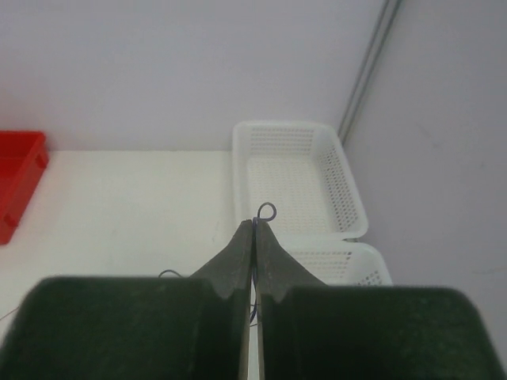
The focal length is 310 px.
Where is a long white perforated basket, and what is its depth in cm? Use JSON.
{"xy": [289, 164], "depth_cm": 88.0}
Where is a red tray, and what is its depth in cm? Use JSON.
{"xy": [20, 190], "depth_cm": 66.8}
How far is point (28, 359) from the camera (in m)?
0.029
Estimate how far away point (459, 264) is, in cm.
44.9
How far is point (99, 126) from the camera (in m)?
0.788
